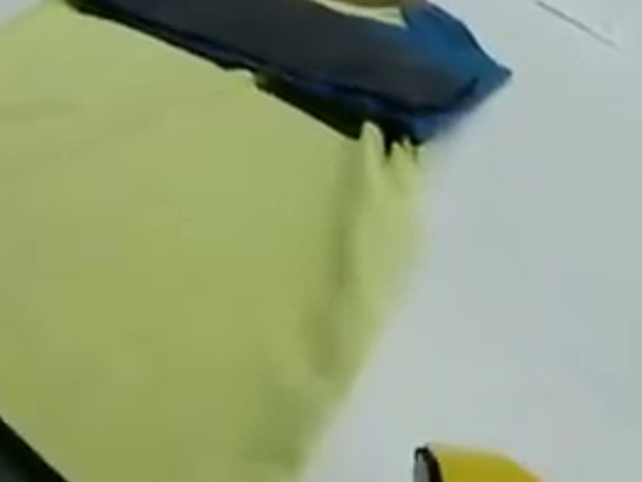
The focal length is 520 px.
deeper of the spot at pixel (x=178, y=229) and the spot at pixel (x=175, y=414) ... the spot at pixel (x=178, y=229)
nearest to cam (the spot at pixel (x=252, y=281)|the spot at pixel (x=87, y=434)) ... the spot at pixel (x=87, y=434)
d(the spot at pixel (x=190, y=345), the spot at pixel (x=175, y=414)) ... 2.9 cm
the spot at pixel (x=190, y=345) distance from viewpoint ... 19.8 cm
the spot at pixel (x=72, y=87) camera distance ... 28.9 cm
